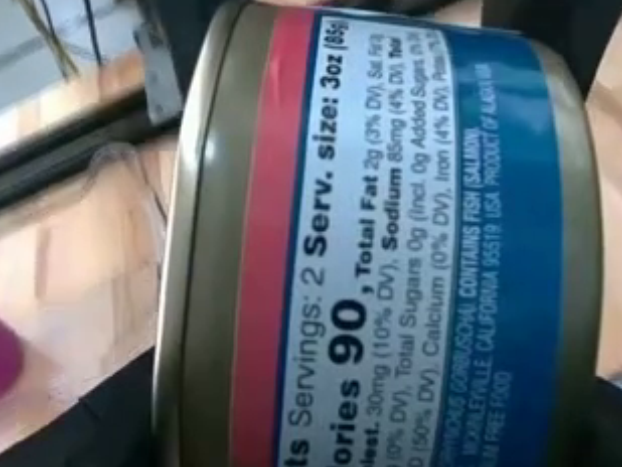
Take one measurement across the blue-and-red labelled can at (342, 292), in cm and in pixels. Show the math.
Actual span ≈ 4.4 cm
Endpoints: (163, 278), (599, 313)
Span in the image = √((599 - 163)² + (313 - 278)²) = 437 px
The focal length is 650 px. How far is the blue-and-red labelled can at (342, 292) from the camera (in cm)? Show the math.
Distance = focal length × actual span / span in the image = 650 × 4.4 / 437 = 6.5 cm
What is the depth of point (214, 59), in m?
0.075
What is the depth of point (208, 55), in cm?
7.6
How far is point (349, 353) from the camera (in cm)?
6.4
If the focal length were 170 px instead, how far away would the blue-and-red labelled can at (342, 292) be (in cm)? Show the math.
Distance = focal length × actual span / span in the image = 170 × 4.4 / 437 = 1.7 cm
